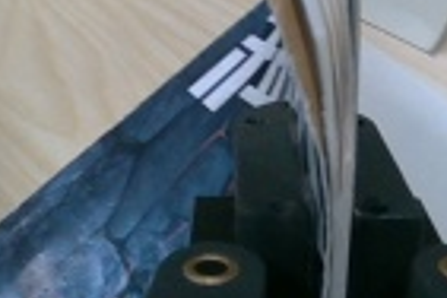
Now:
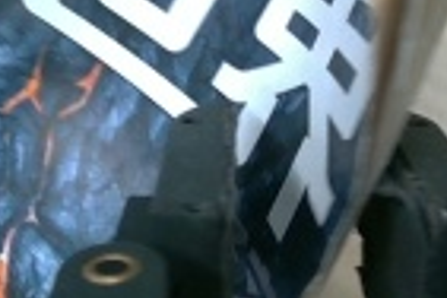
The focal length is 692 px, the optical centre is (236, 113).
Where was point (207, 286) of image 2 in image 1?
on the gripper
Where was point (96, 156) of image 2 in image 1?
out of view
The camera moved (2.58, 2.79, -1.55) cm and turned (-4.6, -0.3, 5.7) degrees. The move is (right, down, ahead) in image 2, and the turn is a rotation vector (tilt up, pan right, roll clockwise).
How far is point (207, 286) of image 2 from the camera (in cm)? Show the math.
Match in image 1: it moves with the camera, so can't triangulate
Depth by eye ≈ 7.3 cm
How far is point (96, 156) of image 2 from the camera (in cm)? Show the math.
Match in image 1: out of view, so can't triangulate
Depth by eye ≈ 14.2 cm
